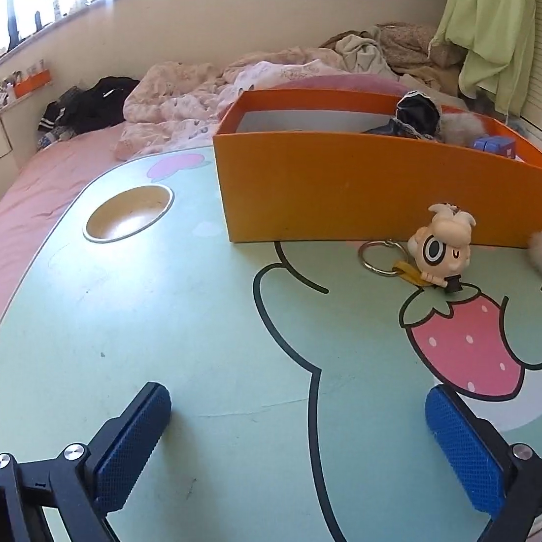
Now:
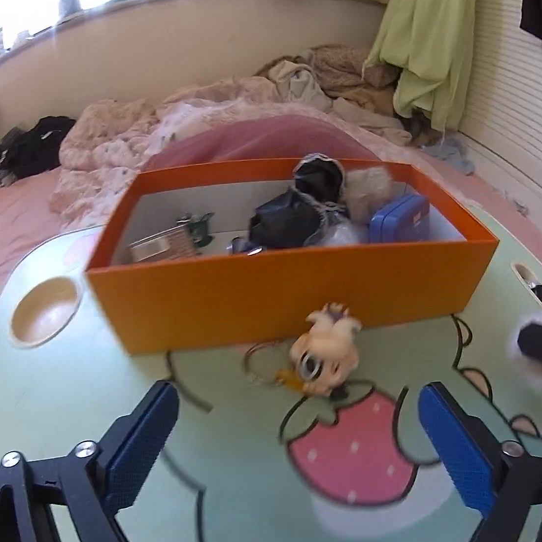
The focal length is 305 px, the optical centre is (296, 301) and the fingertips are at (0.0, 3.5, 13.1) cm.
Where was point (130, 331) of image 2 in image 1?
[243, 211]
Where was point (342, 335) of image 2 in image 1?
[463, 223]
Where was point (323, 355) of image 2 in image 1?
[447, 239]
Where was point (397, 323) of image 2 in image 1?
[490, 245]
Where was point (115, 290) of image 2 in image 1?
[240, 159]
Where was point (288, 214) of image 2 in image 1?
[397, 133]
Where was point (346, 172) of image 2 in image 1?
[442, 113]
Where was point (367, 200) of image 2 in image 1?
[464, 135]
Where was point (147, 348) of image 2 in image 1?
[253, 236]
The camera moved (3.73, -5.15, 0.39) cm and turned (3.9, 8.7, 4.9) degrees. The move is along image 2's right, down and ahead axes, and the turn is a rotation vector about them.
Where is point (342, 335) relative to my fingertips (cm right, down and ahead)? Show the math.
Same point in image 1: (463, 223)
Lens distortion: too large to triangulate
Depth by eye ~ 14.0 cm
Right of the camera = (x - centre x) * depth / focal length = (342 - 296) * 14.0 / 305 = 2.1 cm
Down from the camera = (y - centre y) * depth / focal length = (335 - 301) * 14.0 / 305 = 1.6 cm
Offset = (right, down, depth) - fingertips = (2.1, 1.6, 14.0) - (0.0, 3.5, 13.1) = (2.1, -1.9, 0.9) cm
Would closing now pinch that exact spot? maybe
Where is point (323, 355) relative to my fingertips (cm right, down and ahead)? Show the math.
Same point in image 1: (447, 239)
Lens distortion: too large to triangulate
Depth by eye ~ 13.8 cm
Right of the camera = (x - centre x) * depth / focal length = (323 - 296) * 13.8 / 305 = 1.2 cm
Down from the camera = (y - centre y) * depth / focal length = (355 - 301) * 13.8 / 305 = 2.4 cm
Offset = (right, down, depth) - fingertips = (1.2, 2.4, 13.8) - (0.0, 3.5, 13.1) = (1.2, -1.1, 0.7) cm
Would closing now pinch that exact spot? maybe
